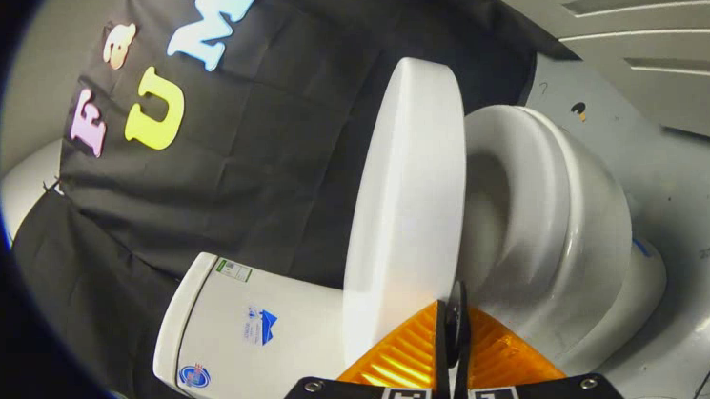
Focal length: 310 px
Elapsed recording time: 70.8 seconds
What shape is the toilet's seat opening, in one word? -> Oval
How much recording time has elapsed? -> 70.8 seconds
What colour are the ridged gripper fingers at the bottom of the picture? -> The gripper fingers are orange.
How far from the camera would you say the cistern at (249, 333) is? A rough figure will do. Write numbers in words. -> forty-three centimetres
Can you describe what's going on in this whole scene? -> A gripper is positioned close to a white toilet whose lid is raised, and the view is tilted. Behind the toilet hangs a dark cloth with colourful letters on it, and the floor is grey.
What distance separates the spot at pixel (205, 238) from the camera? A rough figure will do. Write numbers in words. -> one hundred seventeen centimetres
